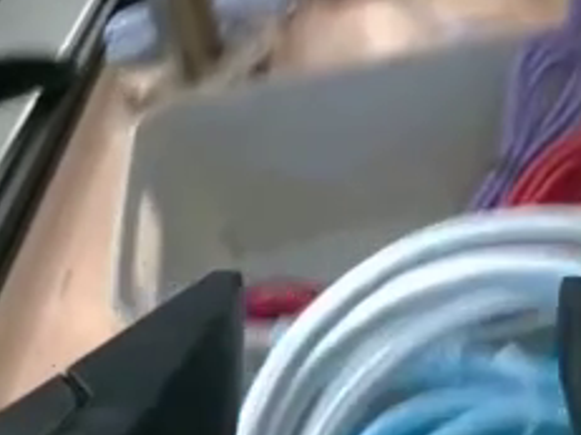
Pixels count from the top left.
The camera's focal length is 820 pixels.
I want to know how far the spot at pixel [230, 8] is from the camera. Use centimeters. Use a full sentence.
From where the picture was taken, the spot at pixel [230, 8] is about 54.2 centimeters away.
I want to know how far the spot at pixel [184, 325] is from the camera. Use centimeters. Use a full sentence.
From where the picture was taken, the spot at pixel [184, 325] is about 8.8 centimeters away.
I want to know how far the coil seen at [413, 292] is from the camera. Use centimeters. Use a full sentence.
From where the picture was taken, the coil seen at [413, 292] is about 17.4 centimeters away.
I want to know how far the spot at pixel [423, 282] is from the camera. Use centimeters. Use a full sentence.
From where the picture was taken, the spot at pixel [423, 282] is about 17.4 centimeters away.
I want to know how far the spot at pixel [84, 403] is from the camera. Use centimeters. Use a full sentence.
From where the picture was taken, the spot at pixel [84, 403] is about 7.1 centimeters away.
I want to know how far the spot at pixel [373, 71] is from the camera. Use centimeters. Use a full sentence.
From where the picture was taken, the spot at pixel [373, 71] is about 32.5 centimeters away.
